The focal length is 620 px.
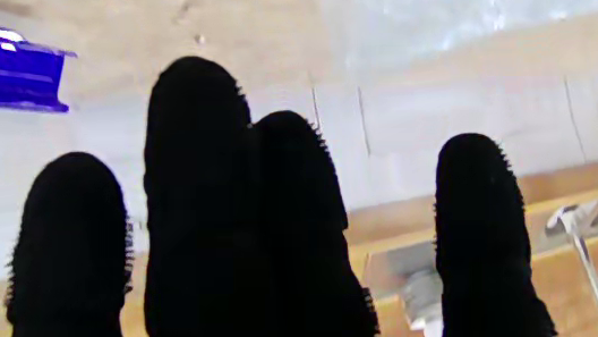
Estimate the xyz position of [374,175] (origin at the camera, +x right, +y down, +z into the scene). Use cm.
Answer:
(7.7, 0.6, 60.9)

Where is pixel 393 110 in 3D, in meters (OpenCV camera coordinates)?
(0.099, -0.060, 0.631)

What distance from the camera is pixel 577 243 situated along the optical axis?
2.313ft

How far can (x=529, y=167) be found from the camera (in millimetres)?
697

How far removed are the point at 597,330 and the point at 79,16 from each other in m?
0.63

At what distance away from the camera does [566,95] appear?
75.0 cm

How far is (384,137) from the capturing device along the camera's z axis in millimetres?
622

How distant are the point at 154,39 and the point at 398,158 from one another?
34.2cm

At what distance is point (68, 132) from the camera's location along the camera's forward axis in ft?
1.59

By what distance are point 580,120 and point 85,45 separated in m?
0.62

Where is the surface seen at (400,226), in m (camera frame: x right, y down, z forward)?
(0.103, 0.057, 0.613)

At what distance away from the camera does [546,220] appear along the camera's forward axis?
689 millimetres

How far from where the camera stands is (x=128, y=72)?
396 mm

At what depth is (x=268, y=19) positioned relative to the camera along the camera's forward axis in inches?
13.24

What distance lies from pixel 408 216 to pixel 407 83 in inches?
5.24

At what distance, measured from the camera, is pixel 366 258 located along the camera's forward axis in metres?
0.59
